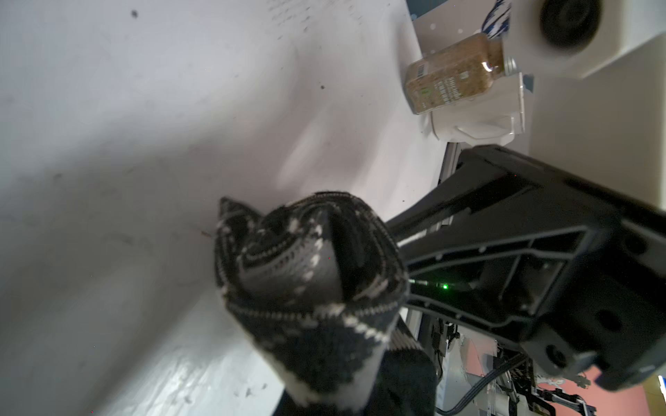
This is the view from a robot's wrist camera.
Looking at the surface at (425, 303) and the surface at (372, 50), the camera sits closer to the surface at (425, 303).
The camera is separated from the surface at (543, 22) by 77 mm.
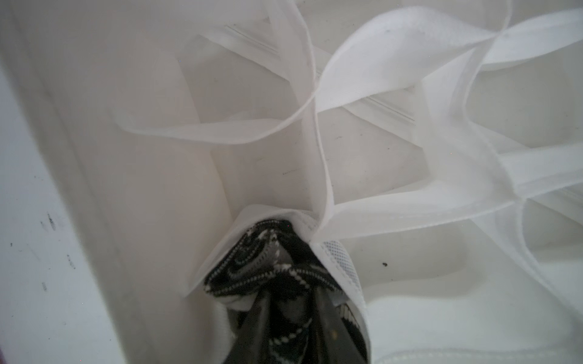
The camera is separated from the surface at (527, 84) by 126 mm.
